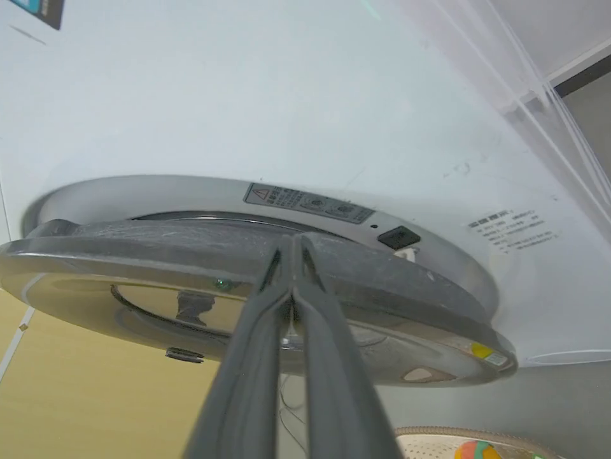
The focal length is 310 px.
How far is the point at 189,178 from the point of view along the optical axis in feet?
0.56

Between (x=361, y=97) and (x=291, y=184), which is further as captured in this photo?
(x=291, y=184)

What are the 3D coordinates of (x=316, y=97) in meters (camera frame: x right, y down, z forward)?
(0.004, -0.053, 0.125)

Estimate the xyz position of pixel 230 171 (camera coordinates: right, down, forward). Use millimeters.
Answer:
(-40, -31, 165)

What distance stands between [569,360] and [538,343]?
124mm

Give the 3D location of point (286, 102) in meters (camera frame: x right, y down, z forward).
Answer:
(-0.008, -0.052, 0.128)

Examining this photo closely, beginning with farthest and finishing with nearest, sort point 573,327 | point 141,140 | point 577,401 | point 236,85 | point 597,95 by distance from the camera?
point 597,95 → point 577,401 → point 573,327 → point 141,140 → point 236,85

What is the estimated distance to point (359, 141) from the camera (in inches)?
5.59

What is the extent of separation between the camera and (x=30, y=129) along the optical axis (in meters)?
0.15

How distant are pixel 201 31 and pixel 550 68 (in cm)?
77.5

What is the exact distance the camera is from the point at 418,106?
4.96 inches

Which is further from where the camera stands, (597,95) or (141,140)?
(597,95)

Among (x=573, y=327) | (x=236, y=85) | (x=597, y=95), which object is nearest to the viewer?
(x=236, y=85)

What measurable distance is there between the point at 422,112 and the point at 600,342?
40.9 cm

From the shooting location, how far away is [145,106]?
135 millimetres

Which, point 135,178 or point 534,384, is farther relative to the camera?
point 534,384

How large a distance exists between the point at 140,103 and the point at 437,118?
0.13 metres

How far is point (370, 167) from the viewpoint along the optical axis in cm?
15.4

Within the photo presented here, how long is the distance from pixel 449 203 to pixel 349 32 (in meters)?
0.11

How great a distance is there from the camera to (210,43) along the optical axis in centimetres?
11.0

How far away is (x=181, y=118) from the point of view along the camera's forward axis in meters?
0.14

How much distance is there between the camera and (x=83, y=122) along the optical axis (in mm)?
146

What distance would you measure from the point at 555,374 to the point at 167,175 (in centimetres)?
64.2
